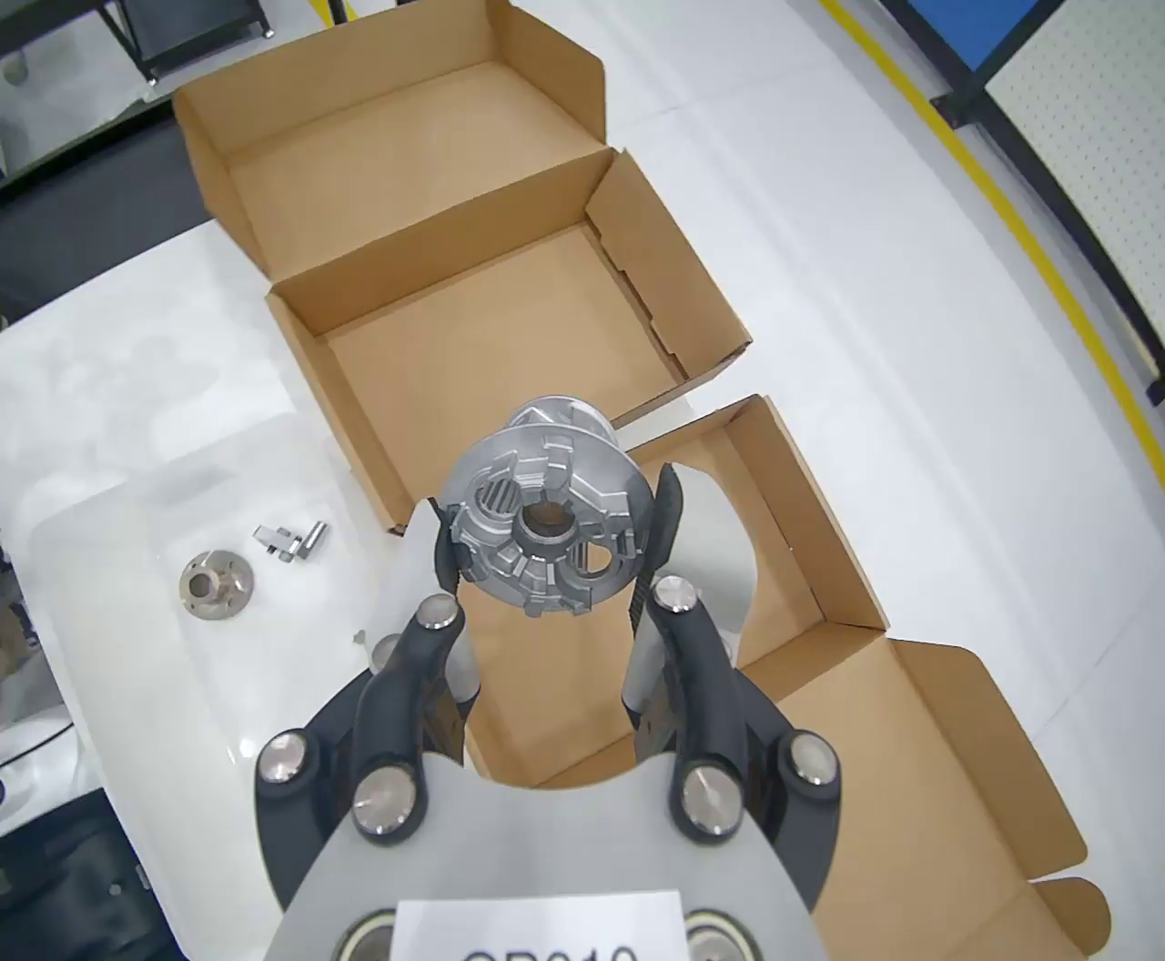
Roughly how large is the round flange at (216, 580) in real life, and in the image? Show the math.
Physical size ≈ 5.3 cm
Opposite edges: (216, 551), (216, 619)
Apparent size = 619 - 551 = 68 px
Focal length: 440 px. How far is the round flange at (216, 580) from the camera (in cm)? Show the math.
Distance = focal length · physical size / apparent size = 440 · 5.3 / 68 = 34.3 cm
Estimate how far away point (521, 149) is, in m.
0.379
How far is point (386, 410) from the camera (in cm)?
38.7
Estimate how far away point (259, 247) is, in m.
0.339
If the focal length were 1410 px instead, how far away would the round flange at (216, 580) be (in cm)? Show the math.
Distance = focal length · physical size / apparent size = 1410 · 5.3 / 68 = 109.9 cm
